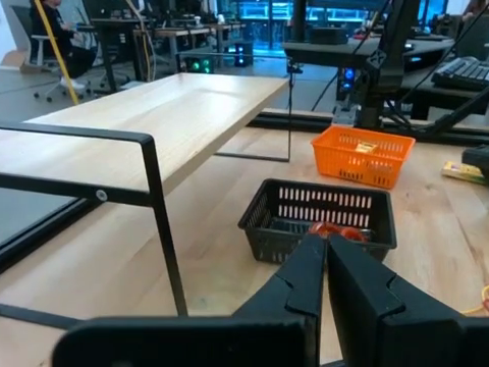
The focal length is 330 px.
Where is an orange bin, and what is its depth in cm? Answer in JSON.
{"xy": [362, 156], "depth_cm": 52.2}
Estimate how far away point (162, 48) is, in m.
3.583
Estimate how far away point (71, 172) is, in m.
0.225
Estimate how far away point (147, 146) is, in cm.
19.0
